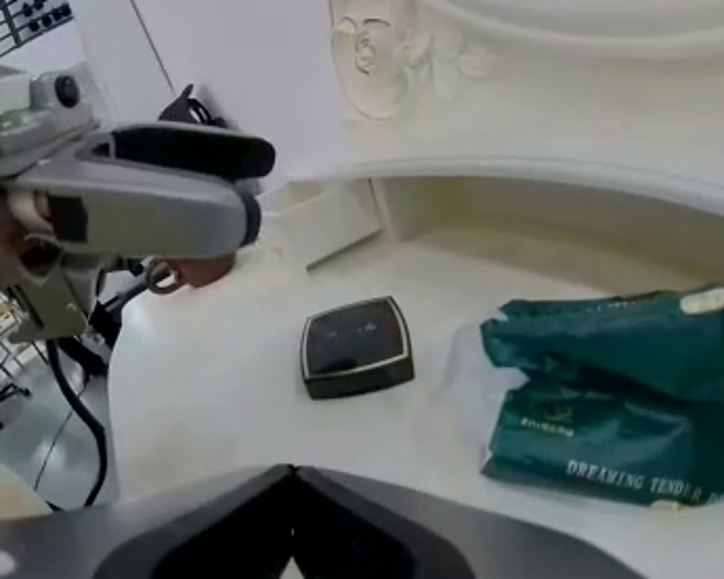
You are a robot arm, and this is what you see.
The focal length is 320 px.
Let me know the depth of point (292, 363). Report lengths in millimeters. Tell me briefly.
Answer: 212 mm, roughly.
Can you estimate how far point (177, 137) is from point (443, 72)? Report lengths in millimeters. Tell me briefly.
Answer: About 257 mm.
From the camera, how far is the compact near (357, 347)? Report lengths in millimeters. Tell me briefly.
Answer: Looks like 183 mm.
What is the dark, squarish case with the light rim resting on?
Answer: The white tabletop.
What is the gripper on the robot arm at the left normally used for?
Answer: Grasping and moving objects.
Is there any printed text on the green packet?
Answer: Yes, there is.
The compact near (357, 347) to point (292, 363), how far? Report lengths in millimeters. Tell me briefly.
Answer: Around 57 mm, point to point.
